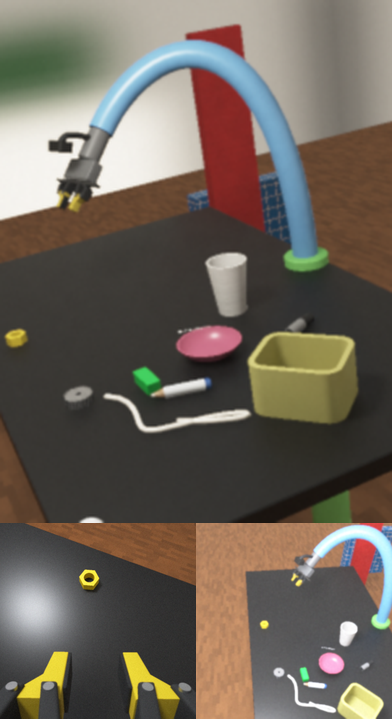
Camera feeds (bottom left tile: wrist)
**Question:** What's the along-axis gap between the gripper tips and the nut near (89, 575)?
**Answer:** Approx. 0.269 metres.

